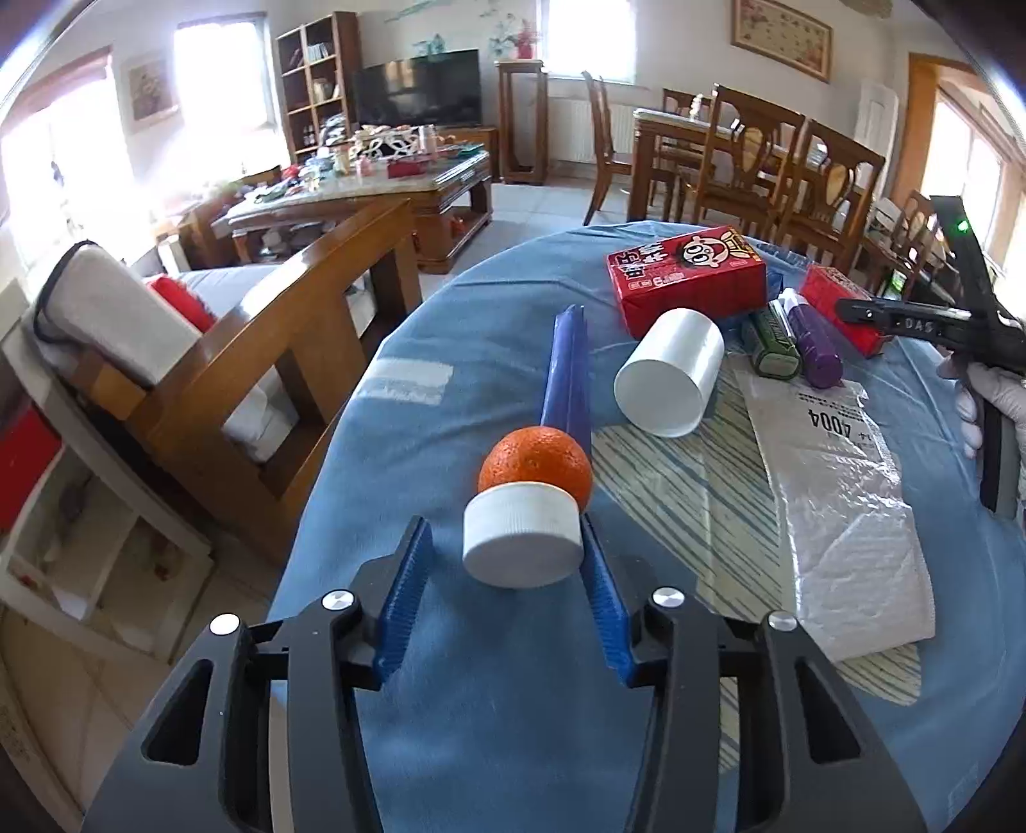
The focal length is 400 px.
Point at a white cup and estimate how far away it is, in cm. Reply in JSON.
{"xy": [671, 379], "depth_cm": 15.4}
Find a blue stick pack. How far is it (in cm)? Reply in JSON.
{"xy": [568, 371], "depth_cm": 18.4}
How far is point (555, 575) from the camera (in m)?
0.11
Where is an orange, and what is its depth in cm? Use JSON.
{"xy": [535, 462], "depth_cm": 12.2}
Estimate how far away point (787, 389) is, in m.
0.19
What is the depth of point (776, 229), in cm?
148.7
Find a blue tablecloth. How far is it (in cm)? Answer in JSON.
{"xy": [487, 705], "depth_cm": 10.2}
